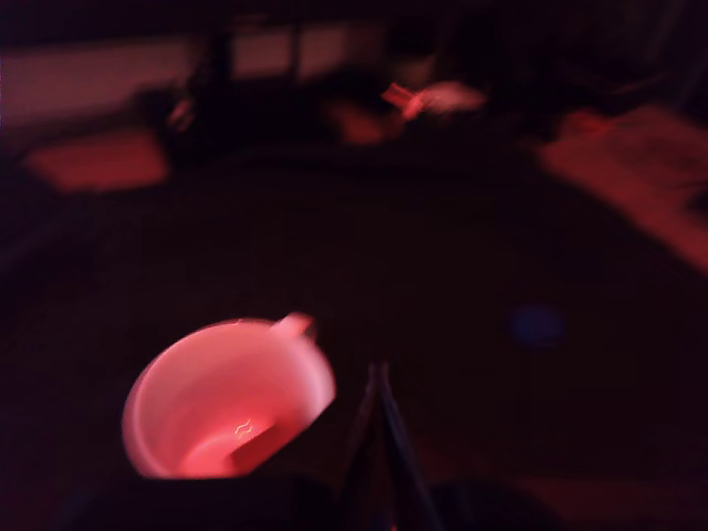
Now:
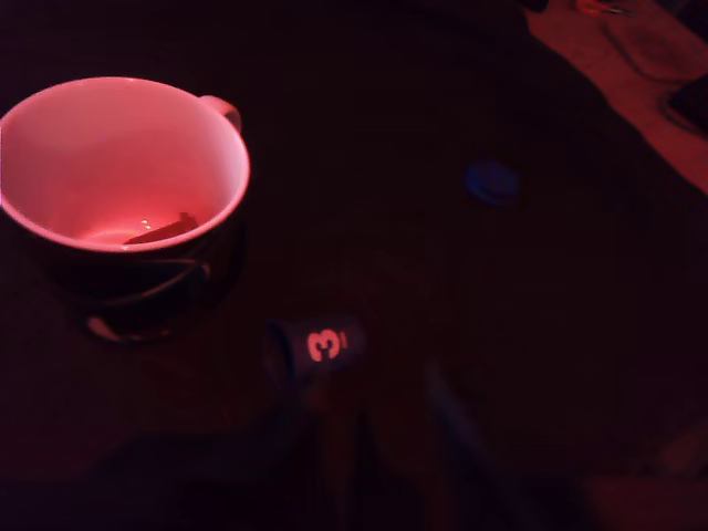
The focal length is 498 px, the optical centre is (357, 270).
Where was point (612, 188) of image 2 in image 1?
[657, 310]
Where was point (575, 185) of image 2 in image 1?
[620, 313]
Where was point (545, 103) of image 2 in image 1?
[575, 234]
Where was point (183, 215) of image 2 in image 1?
[272, 420]
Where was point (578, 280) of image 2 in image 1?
[643, 416]
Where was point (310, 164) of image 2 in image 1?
[370, 336]
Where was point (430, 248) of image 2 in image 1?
[493, 404]
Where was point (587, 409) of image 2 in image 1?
out of view
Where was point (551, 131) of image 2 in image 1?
[585, 261]
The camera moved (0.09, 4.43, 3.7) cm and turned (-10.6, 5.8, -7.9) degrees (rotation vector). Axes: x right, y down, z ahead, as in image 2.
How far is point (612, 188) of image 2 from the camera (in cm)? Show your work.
Same point in image 1: (657, 310)
Lens distortion: small
Corrected for the turn = (657, 310) rotated by (10.6, -5.8, 7.9) degrees = (589, 253)
Parallax in y = 253 − 188 = 65 px
Pixels from centre = 253 − 270 = -17 px
Depth = (focal length × move down − pixels from centre × move ahead) / parallax = (498 × 4.43 − (-17) × 3.7) / 65 = (2206.14 − (-62.9)) / 65 = 2269.04 / 65 = 34.9 cm
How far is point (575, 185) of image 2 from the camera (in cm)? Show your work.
Same point in image 1: (620, 313)
Lens distortion: small
Corrected for the turn = (620, 313) rotated by (10.6, -5.8, 7.9) degrees = (556, 252)
Parallax in y = 252 − 185 = 67 px
Pixels from centre = 252 − 270 = -18 px
Depth = (focal length × move down − pixels from centre × move ahead) / parallax = (498 × 4.43 − (-18) × 3.7) / 67 = (2206.14 − (-66.6)) / 67 = 2272.74 / 67 = 33.9 cm
